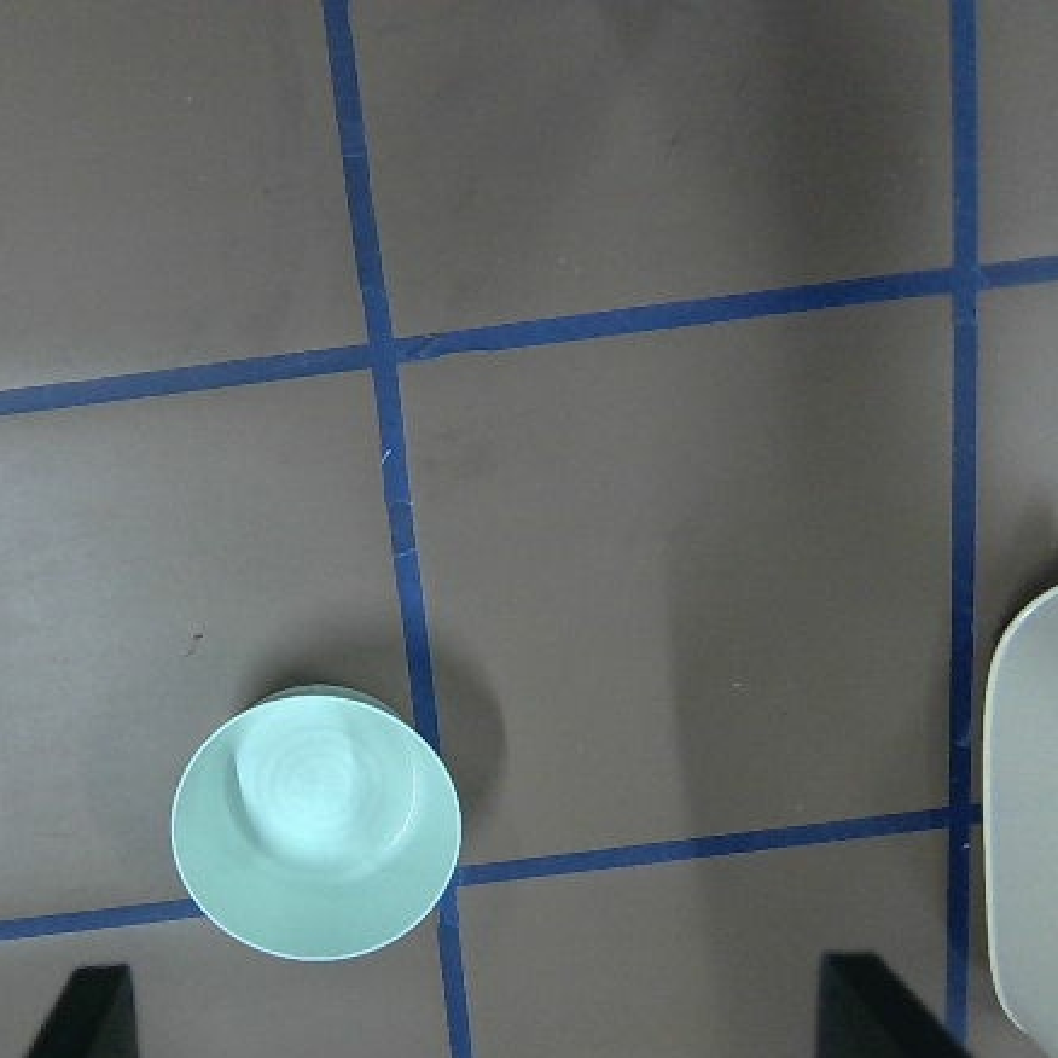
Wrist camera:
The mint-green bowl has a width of 0.117 metres.
